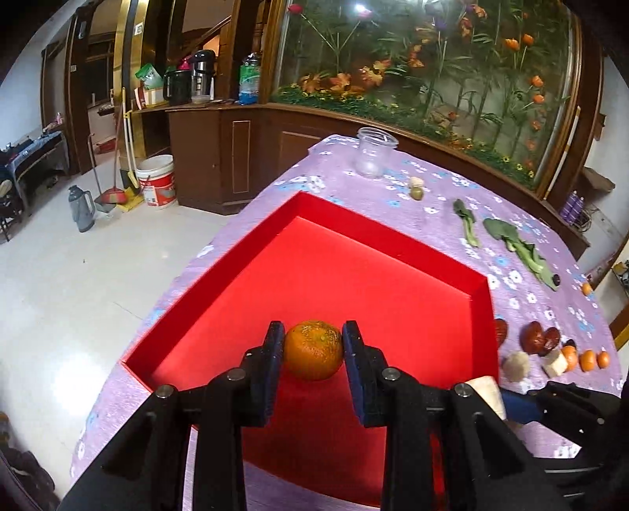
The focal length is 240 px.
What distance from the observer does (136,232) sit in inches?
51.79

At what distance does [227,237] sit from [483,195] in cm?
64.0

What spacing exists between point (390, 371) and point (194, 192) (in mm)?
1709

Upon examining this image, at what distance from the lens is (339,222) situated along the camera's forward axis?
0.26 m

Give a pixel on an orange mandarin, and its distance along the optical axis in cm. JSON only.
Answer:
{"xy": [313, 349], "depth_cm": 10.9}

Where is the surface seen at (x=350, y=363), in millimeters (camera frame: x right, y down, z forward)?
(15, 41, 94)

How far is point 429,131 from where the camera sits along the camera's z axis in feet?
3.54

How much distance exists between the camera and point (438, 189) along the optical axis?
471 millimetres

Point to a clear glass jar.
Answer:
[374,157]

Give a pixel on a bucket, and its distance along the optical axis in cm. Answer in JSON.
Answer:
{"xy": [157, 179], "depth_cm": 136.0}

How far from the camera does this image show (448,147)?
1.07 metres

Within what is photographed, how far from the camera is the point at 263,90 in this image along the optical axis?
1093 millimetres

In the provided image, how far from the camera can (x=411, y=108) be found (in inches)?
41.00

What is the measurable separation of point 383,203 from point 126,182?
215.5cm

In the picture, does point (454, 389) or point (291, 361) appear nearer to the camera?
point (454, 389)

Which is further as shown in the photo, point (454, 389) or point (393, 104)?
point (393, 104)

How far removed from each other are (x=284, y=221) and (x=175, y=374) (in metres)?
0.18

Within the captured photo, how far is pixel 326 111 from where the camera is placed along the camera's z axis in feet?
3.66

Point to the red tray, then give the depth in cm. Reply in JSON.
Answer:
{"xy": [393, 235], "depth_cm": 24.3}

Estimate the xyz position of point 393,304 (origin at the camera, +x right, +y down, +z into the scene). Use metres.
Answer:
(0.073, 0.037, 0.211)

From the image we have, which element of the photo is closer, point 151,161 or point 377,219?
point 377,219
